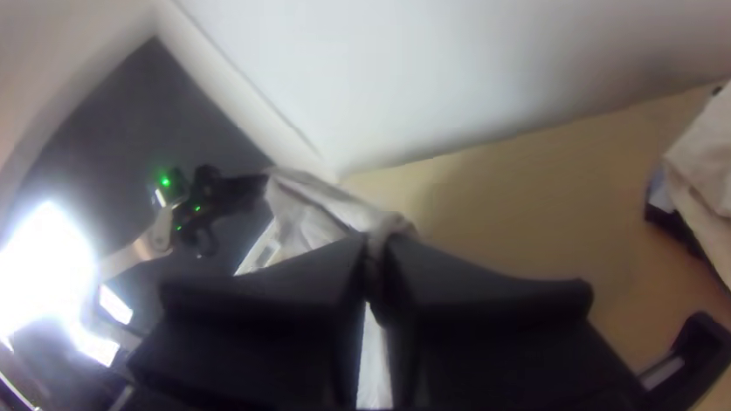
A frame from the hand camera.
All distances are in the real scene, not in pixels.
Any idea how far the point at (308, 114) is from the point at (483, 130)? No need to be exact. 72 centimetres
Which one is closer to the lens, the point at (171, 151) or the point at (394, 158), in this image? the point at (394, 158)
Between the point at (210, 114) and the point at (392, 86), what's the distance? No need to be exact. 137 centimetres
Estimate the distance from the camera to the point at (210, 114). No need to be exact. 165 centimetres
